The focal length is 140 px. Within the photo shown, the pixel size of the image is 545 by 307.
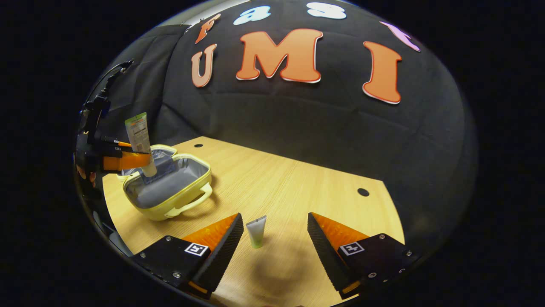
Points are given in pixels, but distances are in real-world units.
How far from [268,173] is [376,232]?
17.51 inches

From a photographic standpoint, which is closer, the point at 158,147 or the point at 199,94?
the point at 158,147

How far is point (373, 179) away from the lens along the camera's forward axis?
0.532 metres

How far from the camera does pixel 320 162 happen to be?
60.8 centimetres

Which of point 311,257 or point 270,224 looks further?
point 270,224

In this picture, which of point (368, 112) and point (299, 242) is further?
point (368, 112)

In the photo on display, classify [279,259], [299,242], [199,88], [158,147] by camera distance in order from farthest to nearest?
[199,88] > [158,147] > [299,242] > [279,259]

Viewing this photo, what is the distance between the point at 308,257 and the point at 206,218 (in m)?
0.264

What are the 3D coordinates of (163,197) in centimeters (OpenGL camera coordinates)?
(-30.7, -9.9, -30.7)

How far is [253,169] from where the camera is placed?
0.533 meters

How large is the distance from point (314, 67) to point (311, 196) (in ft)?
1.714

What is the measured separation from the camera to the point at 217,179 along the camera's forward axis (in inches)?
17.82

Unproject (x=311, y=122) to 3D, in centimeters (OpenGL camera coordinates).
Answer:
(16.2, 19.9, -51.6)

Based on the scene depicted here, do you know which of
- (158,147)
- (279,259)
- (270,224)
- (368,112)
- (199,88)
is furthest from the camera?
(199,88)

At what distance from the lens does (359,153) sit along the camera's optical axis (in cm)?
50.6

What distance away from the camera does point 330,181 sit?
1.674 feet

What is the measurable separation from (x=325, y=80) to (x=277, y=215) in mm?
531

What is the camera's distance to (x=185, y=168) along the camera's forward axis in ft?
1.423

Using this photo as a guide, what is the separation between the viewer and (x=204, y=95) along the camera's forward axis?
1.961 feet

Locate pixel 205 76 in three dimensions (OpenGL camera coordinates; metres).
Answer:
(-0.334, 0.521, -0.521)

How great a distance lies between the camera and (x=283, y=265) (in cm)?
21.9

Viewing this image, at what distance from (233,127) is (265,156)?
0.772 feet

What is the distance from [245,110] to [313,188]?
473mm
